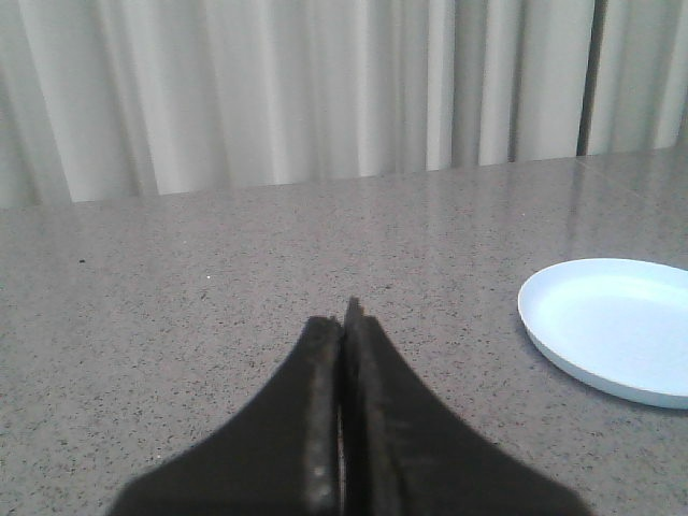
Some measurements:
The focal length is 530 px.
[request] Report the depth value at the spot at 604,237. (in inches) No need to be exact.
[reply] Somewhere near 23in.
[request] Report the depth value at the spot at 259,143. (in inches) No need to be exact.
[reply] Somewhere near 31in.
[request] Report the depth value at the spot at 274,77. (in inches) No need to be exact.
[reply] Somewhere near 29in.
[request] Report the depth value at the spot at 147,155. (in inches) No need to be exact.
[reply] Somewhere near 31in.
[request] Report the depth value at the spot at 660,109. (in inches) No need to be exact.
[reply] Somewhere near 33in.
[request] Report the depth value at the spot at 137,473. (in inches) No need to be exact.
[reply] Somewhere near 13in.
